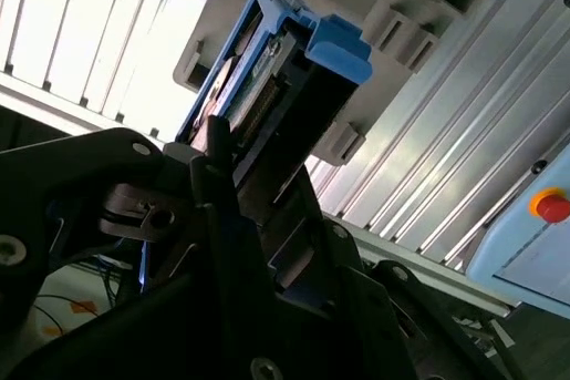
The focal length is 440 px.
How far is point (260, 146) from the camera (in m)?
0.135
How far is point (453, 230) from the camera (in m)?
0.531
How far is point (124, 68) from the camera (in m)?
0.439
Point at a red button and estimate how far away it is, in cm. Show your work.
Pixel: (555, 208)
Opposite edges: (548, 195), (561, 221)
Size in pixels = √((561 - 548)² + (221 - 195)²) = 29 px
True size ≈ 2.9 cm
Depth = focal length × true size / size in pixels = 440 × 2.9 / 29 = 44.0 cm
